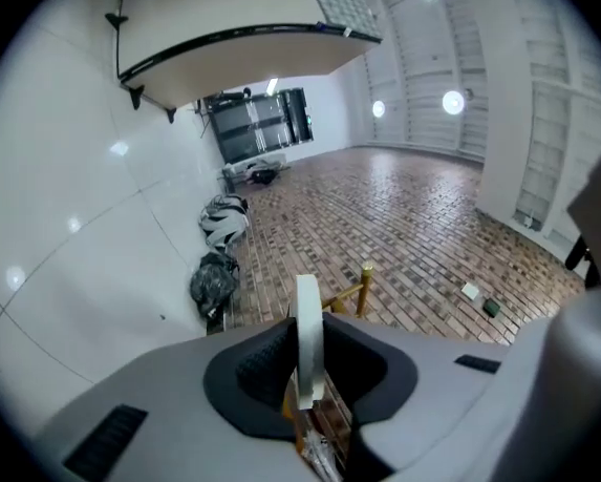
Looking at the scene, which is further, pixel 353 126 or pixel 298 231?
pixel 353 126

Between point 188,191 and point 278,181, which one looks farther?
point 278,181

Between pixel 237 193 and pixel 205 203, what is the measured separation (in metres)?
1.579

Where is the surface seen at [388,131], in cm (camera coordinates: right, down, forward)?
(327.4, -409.3, 470.5)

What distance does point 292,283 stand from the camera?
1.012m

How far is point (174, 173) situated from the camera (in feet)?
3.537

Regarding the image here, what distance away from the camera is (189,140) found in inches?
64.45

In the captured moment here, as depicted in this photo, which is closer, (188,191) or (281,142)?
(188,191)

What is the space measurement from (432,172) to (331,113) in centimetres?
453.0

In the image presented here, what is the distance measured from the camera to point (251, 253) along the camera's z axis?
1372 millimetres

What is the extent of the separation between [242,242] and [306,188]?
1.388m

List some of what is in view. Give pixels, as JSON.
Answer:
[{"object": "slipper", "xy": [306, 334]}]

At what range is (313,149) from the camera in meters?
5.262

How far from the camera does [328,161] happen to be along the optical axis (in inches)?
154.27

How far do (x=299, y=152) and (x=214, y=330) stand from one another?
18.815 feet

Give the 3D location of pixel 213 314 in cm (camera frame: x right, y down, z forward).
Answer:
(-52.0, 43.9, 83.6)

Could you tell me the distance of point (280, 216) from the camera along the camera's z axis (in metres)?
1.826

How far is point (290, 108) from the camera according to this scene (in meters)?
4.352
